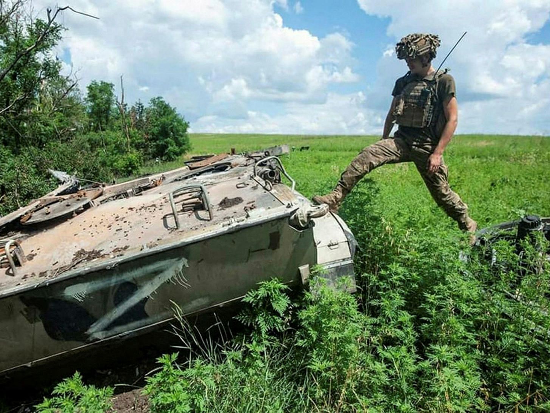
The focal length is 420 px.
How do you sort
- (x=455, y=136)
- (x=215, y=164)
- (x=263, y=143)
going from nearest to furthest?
(x=215, y=164), (x=455, y=136), (x=263, y=143)

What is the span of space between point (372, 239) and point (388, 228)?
0.24m

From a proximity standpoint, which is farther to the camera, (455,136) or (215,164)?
(455,136)

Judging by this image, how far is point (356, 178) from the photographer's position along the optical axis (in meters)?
4.61

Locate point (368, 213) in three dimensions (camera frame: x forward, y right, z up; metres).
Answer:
(4.62, 1.02, -0.07)

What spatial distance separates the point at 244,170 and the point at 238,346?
189cm

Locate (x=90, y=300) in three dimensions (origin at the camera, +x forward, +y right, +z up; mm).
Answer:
(2632, -1169, -599)

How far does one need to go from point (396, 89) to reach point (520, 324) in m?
3.12

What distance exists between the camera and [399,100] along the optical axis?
4.76 metres

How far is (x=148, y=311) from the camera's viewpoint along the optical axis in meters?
2.76

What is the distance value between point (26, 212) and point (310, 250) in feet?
8.49

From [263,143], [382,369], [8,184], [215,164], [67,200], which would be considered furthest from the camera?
[263,143]

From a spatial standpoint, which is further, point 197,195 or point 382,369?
point 197,195

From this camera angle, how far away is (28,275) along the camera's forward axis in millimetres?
2699

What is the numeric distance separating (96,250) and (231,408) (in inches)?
53.8

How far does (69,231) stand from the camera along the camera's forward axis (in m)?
3.29

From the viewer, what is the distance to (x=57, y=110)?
2017 cm

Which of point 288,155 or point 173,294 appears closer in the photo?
point 173,294

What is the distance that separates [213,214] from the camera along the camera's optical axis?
300 centimetres

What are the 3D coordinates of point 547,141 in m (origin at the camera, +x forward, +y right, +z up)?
(20.22, 12.81, 3.07)

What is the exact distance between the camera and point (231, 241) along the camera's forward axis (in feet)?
9.03

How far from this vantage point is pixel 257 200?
10.3ft

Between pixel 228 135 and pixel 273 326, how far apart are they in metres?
76.1
